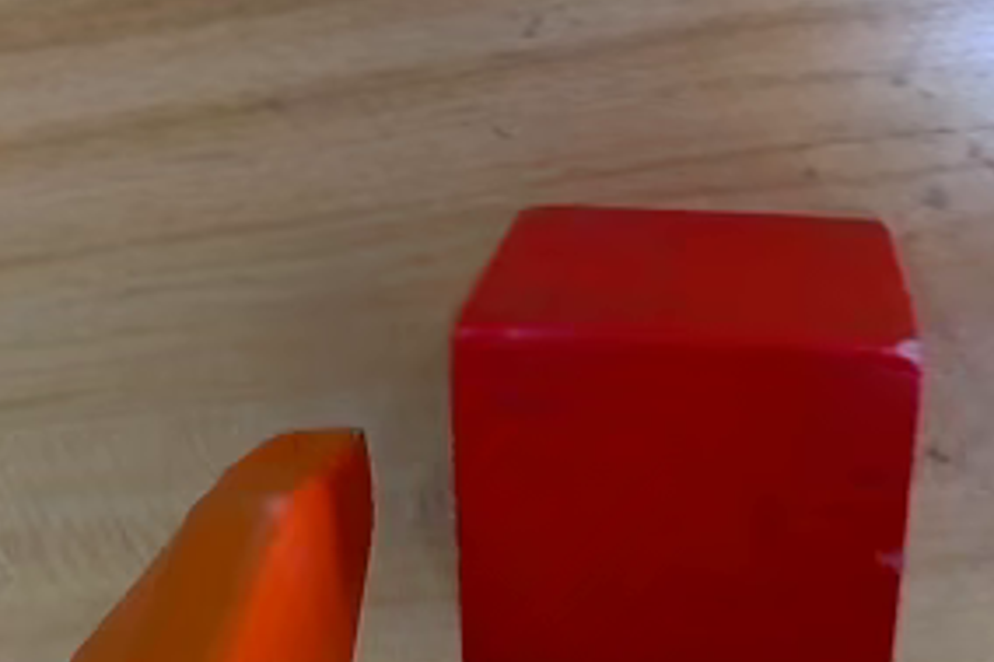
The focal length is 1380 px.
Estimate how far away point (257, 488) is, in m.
0.120
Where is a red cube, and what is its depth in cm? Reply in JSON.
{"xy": [680, 464], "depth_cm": 11.1}
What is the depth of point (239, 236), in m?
0.156
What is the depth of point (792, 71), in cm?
14.5
